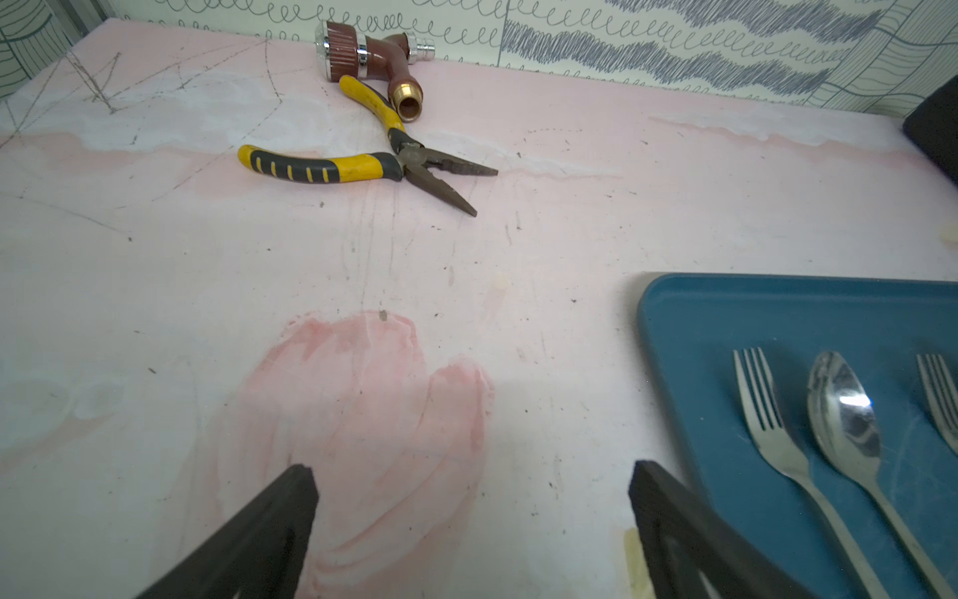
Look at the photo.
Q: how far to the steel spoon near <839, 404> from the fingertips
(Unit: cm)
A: 17.8 cm
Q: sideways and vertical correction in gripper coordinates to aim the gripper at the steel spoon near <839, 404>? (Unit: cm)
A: 16.8 cm right; 2.4 cm down
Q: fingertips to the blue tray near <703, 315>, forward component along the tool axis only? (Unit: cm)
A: 10.9 cm
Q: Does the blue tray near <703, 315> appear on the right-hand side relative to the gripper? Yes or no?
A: yes
